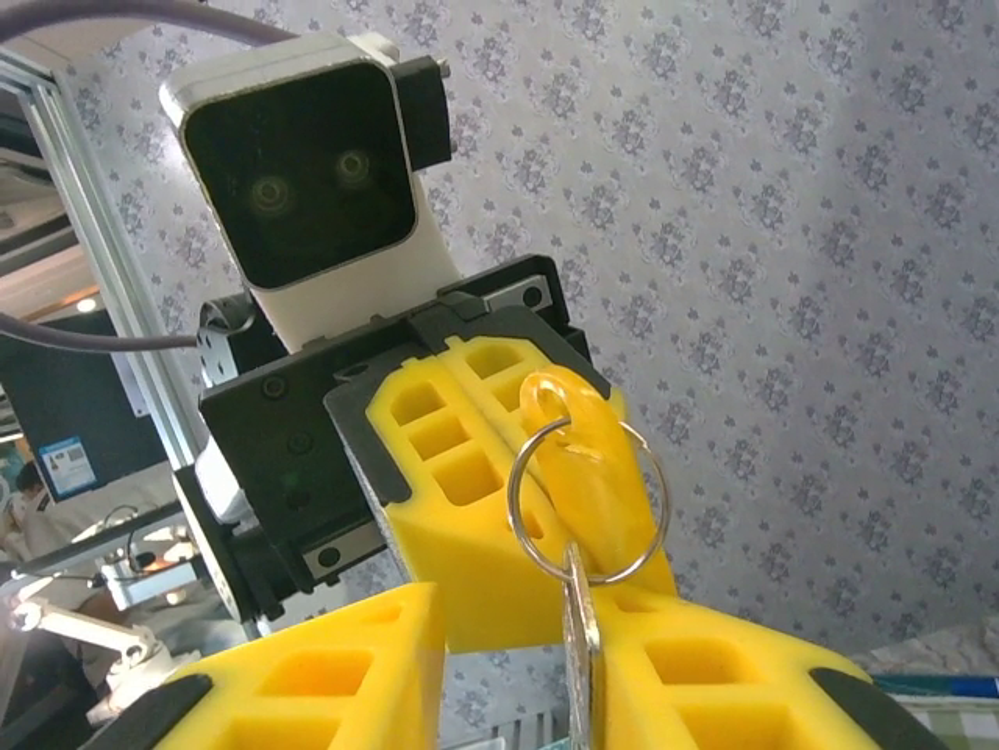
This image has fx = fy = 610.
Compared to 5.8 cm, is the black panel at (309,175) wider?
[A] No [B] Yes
A
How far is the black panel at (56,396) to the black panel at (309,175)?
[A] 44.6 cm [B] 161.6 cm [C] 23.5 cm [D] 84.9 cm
D
